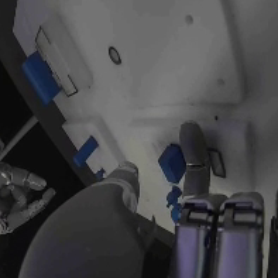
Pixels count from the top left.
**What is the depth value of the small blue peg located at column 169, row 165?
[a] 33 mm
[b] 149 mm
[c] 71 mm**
[b] 149 mm

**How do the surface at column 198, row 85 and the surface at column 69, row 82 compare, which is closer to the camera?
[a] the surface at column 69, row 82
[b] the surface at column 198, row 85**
[b] the surface at column 198, row 85

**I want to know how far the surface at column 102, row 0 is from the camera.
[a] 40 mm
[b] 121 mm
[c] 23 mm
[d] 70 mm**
[b] 121 mm

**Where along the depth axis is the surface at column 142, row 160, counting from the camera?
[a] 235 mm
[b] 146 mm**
[a] 235 mm

